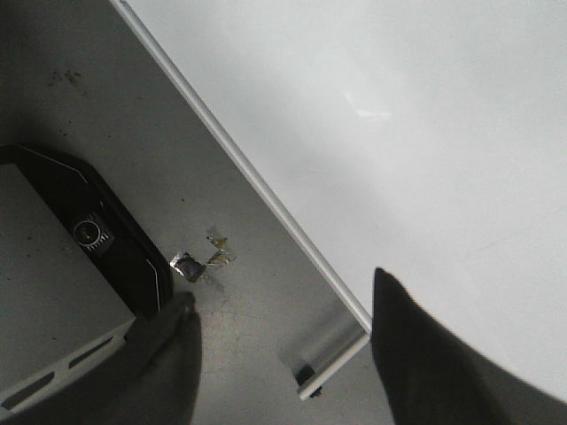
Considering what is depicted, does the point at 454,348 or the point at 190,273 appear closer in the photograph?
the point at 454,348

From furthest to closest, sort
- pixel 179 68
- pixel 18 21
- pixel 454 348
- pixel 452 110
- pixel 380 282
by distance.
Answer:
pixel 18 21 → pixel 179 68 → pixel 452 110 → pixel 380 282 → pixel 454 348

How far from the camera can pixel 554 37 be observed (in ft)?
0.74

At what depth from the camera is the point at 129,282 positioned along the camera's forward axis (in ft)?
2.95

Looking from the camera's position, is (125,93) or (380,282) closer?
(380,282)

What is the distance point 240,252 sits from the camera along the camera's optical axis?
1.08 m

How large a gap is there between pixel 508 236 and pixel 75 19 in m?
1.11

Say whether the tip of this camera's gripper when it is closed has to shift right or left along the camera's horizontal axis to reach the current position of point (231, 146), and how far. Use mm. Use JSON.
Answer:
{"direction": "left", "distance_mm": 50}

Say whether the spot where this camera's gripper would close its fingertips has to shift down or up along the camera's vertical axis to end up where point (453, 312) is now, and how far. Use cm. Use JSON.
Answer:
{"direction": "down", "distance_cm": 5.7}

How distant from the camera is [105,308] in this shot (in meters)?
0.77

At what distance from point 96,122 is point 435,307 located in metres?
0.94

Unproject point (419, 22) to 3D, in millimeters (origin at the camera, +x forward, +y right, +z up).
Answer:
(262, 83, 107)

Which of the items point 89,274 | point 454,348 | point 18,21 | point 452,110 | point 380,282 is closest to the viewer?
point 454,348

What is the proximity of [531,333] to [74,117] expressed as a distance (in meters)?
1.04

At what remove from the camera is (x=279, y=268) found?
1.09m

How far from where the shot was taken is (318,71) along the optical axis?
320 millimetres

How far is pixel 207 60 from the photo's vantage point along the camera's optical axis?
385mm

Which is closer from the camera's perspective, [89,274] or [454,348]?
[454,348]

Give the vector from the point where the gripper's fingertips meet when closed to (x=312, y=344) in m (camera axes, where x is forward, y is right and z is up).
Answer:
(0.977, 0.076, -0.324)

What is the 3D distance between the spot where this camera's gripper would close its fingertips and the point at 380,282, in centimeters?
2.8

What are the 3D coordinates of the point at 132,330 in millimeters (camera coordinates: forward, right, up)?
(866, -293, -253)

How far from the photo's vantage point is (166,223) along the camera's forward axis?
41.71 inches

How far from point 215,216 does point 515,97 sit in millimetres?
883

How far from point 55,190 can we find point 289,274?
559 millimetres

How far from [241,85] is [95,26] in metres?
0.87

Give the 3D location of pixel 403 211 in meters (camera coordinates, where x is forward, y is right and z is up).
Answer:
(0.335, 0.094, -0.007)

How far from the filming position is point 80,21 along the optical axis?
106.6 centimetres
